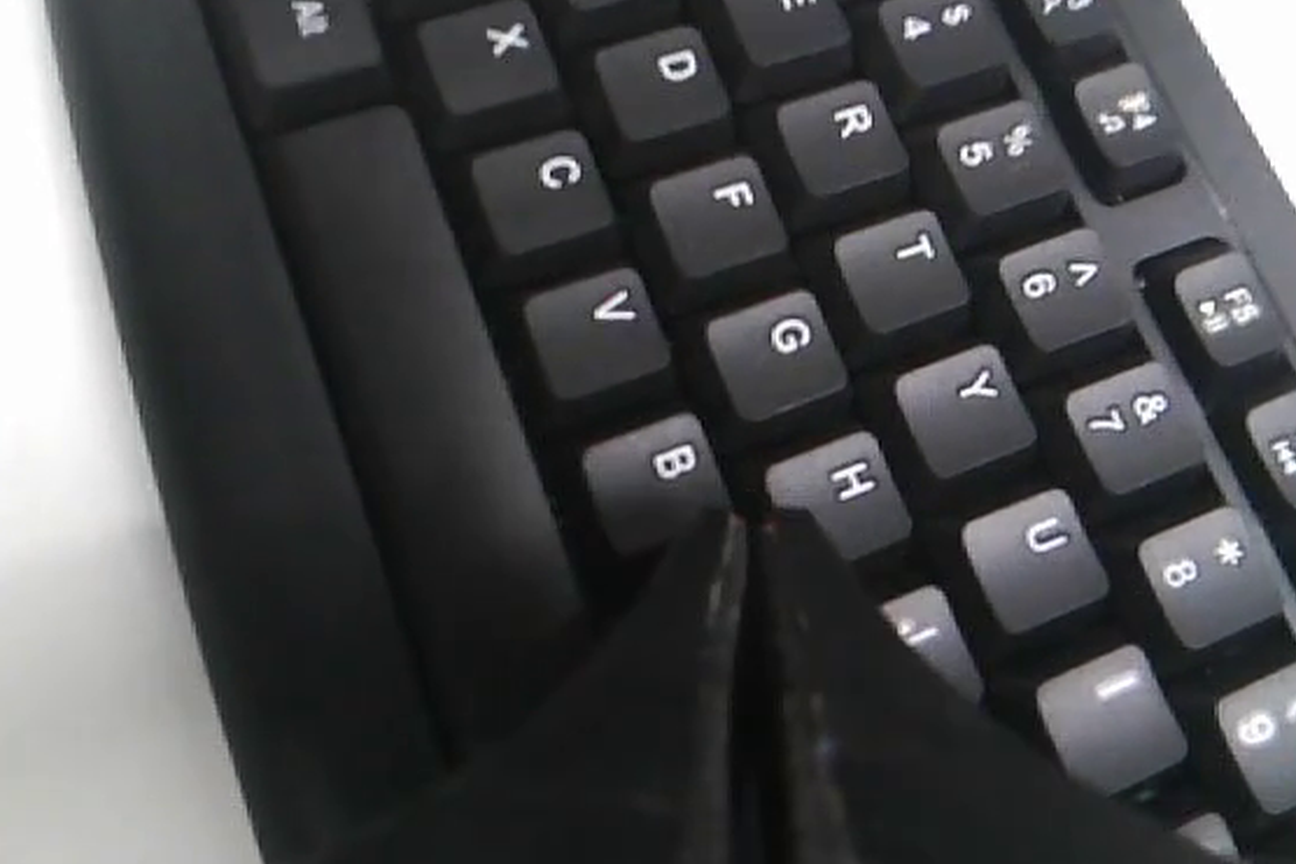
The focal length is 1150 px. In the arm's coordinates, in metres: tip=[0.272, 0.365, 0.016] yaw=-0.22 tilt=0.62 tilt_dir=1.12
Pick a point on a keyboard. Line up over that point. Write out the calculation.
Keyboard: pixel (576, 187)
Where the gripper would land: (737, 652)
Gap right in the picture ≈ -0.020 m
Gap up in the picture ≈ 0.054 m
Picture right, in the arm's axes = (cos(yaw), sin(yaw)) = (cos(-0.22), sin(-0.22)) = (0.976, -0.218)
Picture up, in the arm's axes = (-sin(yaw), cos(yaw)) = (0.218, 0.976)
Move = gap right · picture right + gap up · picture up = -0.020 · (0.976, -0.218) + 0.054 · (0.218, 0.976) = (-0.008, 0.057) m
Goal = tip + move = (0.272, 0.365) + (-0.008, 0.057) = (0.264, 0.422) m
Distance to move = √((-0.008)² + 0.057²) = 0.058 m
Lined up already (within 0.02 m)? 0.058 ≥ 0.02, so no
